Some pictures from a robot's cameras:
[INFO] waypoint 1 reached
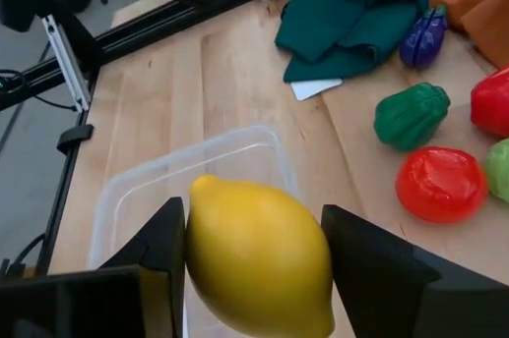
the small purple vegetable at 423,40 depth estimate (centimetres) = 28.9
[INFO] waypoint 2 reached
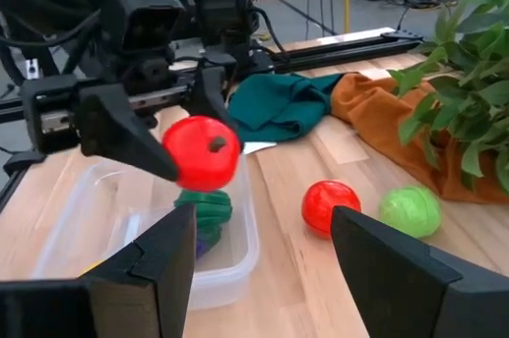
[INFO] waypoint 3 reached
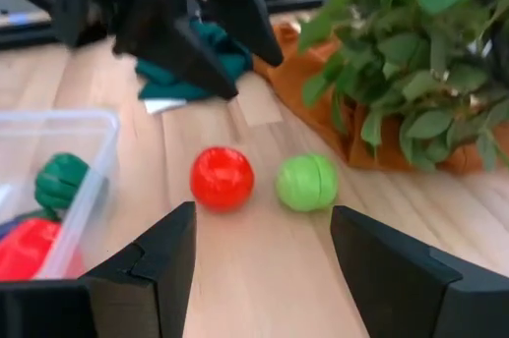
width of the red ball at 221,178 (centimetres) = 5.2
